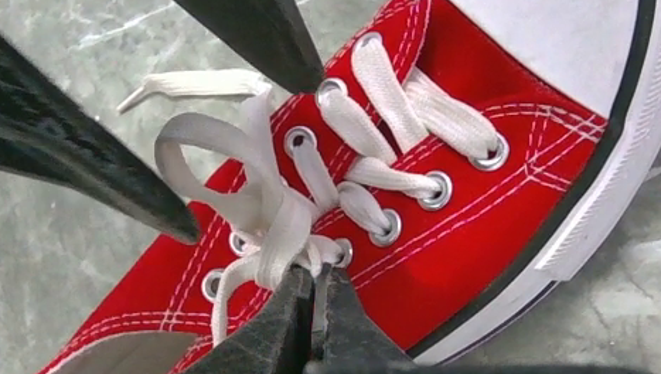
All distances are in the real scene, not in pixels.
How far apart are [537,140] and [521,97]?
0.011 m

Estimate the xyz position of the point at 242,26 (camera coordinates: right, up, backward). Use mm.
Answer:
(-19, 35, -136)

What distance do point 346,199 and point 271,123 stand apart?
0.032 meters

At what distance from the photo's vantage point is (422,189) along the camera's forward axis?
0.151m

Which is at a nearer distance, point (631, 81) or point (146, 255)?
point (631, 81)

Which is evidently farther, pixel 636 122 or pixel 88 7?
pixel 88 7

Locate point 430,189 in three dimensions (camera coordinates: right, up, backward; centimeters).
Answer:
(2.5, -0.1, -15.1)

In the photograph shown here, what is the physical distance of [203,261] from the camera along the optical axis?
0.572 feet

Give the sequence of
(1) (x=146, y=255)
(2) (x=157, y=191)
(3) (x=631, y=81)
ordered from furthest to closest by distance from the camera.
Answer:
(1) (x=146, y=255), (3) (x=631, y=81), (2) (x=157, y=191)

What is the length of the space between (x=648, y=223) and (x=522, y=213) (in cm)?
4.4

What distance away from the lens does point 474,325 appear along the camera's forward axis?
0.507ft

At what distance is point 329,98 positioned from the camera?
169 millimetres

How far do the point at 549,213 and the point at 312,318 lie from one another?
0.068 metres

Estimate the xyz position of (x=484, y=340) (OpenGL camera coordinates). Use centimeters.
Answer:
(4.1, -4.1, -16.3)

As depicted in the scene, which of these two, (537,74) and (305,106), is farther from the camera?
(305,106)

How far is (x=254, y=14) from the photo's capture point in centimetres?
13.0

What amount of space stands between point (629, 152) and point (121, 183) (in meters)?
0.111

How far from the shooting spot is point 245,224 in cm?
15.6

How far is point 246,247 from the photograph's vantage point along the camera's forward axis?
0.163 meters

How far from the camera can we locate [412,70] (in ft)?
0.549

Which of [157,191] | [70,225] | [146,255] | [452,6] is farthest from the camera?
[70,225]

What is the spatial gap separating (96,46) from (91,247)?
101 millimetres

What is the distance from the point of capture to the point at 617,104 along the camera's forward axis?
140 millimetres
